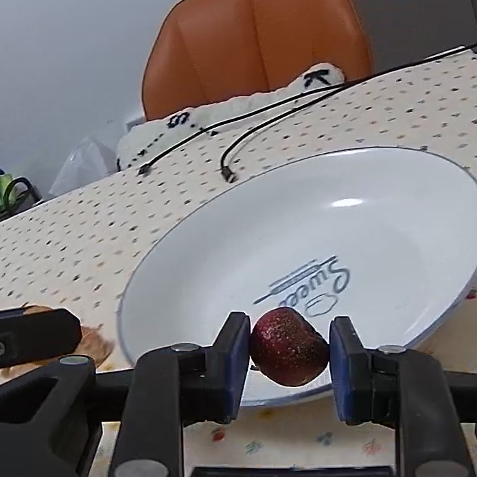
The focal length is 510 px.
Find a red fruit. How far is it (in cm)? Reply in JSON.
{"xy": [287, 349], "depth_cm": 12.8}
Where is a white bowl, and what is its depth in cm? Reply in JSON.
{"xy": [375, 235], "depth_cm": 30.6}
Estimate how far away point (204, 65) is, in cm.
98.2
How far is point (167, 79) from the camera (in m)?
0.973
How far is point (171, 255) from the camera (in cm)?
32.3
